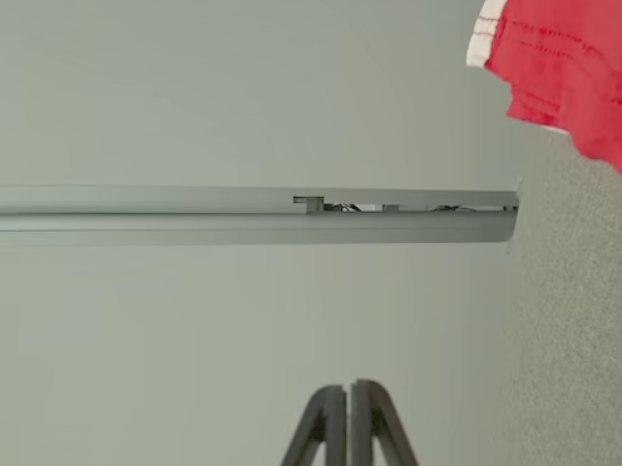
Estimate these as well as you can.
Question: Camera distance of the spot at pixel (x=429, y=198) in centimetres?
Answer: 72.4 cm

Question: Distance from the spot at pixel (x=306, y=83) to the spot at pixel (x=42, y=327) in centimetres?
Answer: 43.6 cm

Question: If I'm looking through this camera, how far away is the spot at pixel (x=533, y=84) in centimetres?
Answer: 21.2 cm

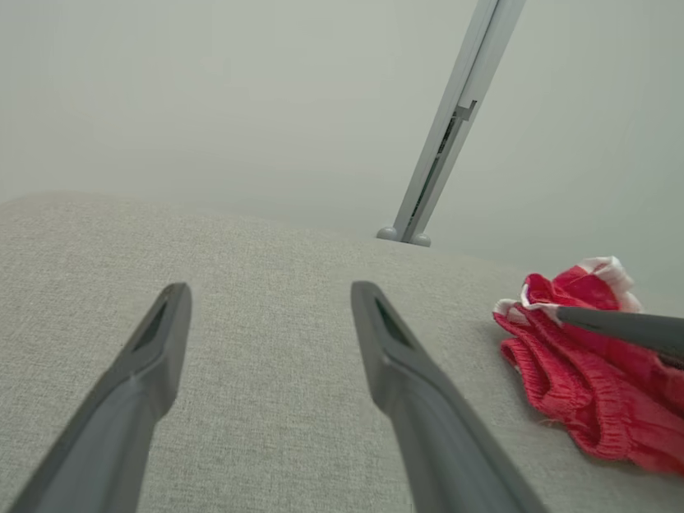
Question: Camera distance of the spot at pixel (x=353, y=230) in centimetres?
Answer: 84.5 cm

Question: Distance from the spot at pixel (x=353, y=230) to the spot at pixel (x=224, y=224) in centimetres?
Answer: 44.0 cm

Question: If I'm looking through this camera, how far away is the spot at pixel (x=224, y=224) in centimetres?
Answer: 43.2 cm

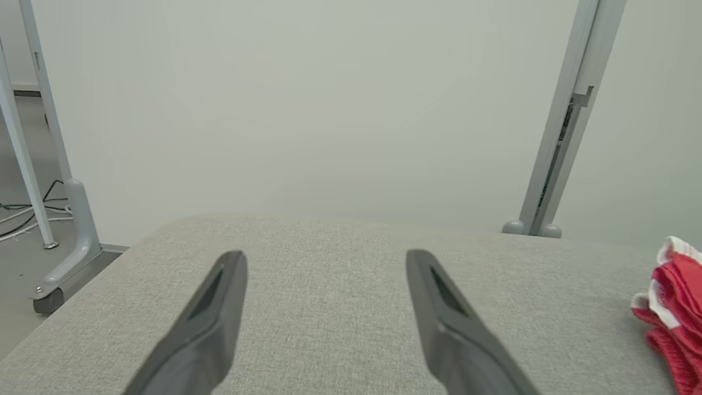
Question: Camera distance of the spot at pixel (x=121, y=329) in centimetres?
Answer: 29.3 cm

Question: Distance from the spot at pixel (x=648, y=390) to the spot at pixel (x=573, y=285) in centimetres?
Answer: 12.6 cm

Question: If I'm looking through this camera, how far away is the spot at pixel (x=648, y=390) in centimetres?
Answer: 25.6 cm

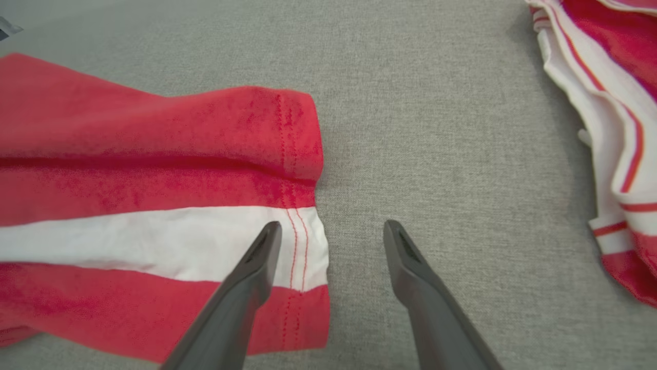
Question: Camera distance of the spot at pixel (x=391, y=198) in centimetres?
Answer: 12.8 cm

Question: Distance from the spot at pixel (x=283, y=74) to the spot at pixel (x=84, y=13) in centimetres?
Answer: 36.4 cm

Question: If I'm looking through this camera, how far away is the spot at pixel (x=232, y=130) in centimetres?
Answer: 10.9 cm

